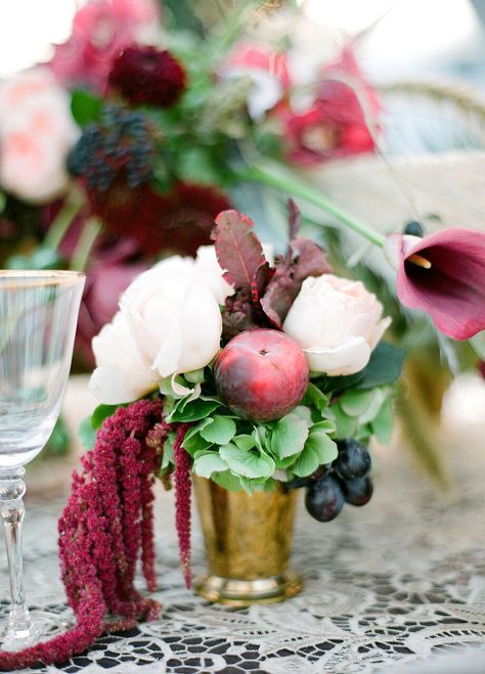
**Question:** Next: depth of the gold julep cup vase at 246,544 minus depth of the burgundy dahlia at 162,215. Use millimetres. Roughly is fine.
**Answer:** -144mm.

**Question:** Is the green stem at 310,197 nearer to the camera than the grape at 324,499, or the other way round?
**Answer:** The grape.

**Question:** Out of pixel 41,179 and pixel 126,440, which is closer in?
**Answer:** Pixel 126,440.

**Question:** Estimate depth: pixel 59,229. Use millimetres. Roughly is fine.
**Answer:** 873mm.

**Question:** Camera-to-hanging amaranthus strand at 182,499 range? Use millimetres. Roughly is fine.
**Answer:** 624mm.

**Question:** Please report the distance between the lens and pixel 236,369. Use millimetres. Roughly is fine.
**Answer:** 610mm.

